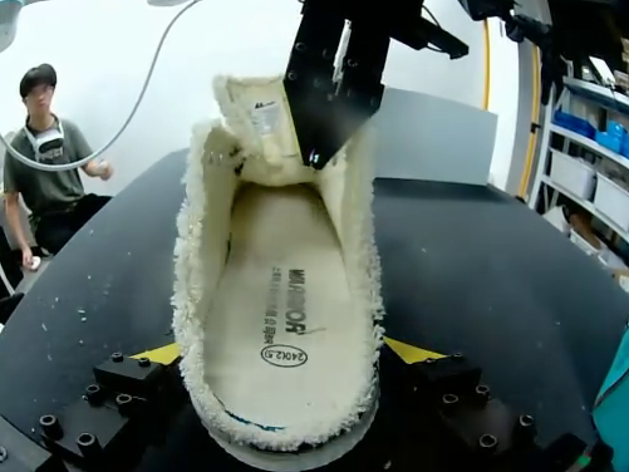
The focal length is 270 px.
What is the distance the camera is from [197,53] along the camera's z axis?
3.547 ft

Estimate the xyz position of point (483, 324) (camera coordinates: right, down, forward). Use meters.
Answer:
(0.111, 0.054, 0.138)

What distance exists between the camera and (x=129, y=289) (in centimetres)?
15.3

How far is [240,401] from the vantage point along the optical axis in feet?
0.25

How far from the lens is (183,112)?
1.23 metres

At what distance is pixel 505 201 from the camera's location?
14.05 inches

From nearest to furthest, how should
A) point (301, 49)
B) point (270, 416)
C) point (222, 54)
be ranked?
point (270, 416)
point (301, 49)
point (222, 54)

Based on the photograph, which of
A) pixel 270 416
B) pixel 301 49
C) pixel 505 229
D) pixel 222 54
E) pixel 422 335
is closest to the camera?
pixel 270 416

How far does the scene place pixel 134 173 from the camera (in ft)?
4.39

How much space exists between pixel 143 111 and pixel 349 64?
5.185 feet

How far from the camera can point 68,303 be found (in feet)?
0.42

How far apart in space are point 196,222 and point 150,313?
3.30 inches

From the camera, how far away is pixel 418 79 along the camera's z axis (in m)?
1.34

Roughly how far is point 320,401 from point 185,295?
6.1cm

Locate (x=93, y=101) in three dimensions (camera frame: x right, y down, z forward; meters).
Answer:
(-1.296, -0.851, 1.021)

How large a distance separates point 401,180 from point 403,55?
139.3cm

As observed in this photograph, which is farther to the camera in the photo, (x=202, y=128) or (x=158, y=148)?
(x=158, y=148)

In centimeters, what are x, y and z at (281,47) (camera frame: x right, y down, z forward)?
(-14.9, -102.1, 115.7)

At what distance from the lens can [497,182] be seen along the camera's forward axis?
176.9 centimetres

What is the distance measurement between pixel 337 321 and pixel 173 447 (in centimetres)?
9.1

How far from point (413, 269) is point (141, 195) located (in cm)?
36.4

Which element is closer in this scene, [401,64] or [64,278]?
[64,278]

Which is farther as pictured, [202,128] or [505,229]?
[505,229]
